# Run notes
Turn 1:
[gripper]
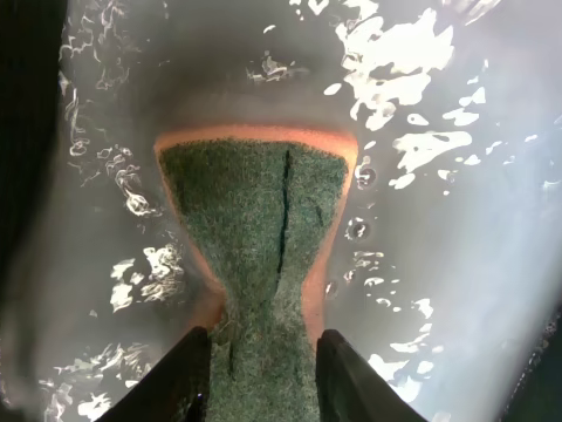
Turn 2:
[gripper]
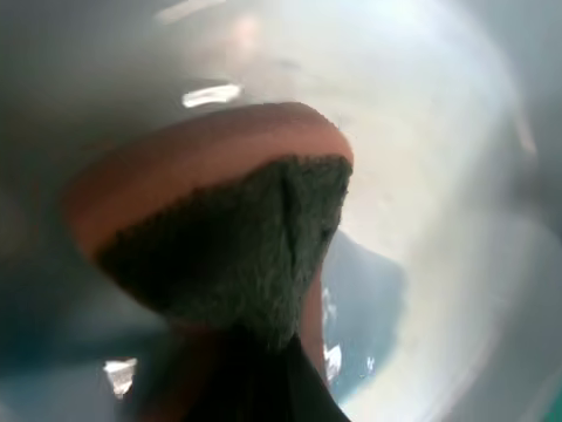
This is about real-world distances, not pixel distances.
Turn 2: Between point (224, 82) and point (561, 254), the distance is 13.5 centimetres.
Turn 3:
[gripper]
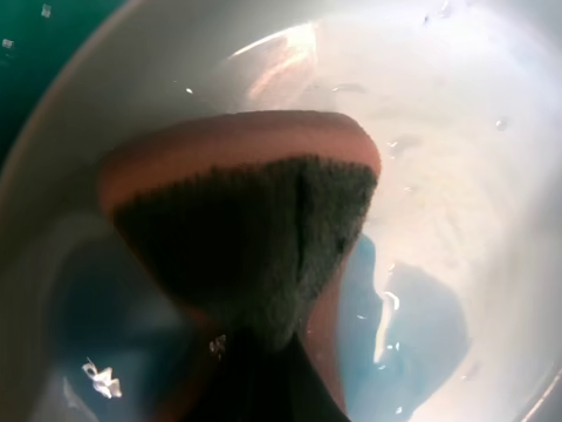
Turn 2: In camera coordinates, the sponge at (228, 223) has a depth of 8.6 centimetres.
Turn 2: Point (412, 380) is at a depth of 13.2 centimetres.
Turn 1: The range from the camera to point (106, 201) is 12.4 centimetres.
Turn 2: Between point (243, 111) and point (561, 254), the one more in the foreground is point (243, 111).
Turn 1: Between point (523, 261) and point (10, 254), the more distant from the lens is point (523, 261).
